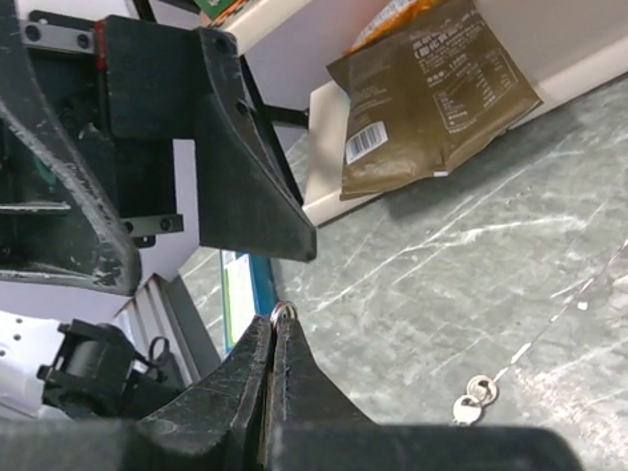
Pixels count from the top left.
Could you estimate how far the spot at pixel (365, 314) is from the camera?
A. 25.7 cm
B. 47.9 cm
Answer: B
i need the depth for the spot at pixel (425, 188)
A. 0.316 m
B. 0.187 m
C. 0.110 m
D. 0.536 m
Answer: D
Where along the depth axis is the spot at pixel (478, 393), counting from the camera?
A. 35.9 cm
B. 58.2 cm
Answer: A
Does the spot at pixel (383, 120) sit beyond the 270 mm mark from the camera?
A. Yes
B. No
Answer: A
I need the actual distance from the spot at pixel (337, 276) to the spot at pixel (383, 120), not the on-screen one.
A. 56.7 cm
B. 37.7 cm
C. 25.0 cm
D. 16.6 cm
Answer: D
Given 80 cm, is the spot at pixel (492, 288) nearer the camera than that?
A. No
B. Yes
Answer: B
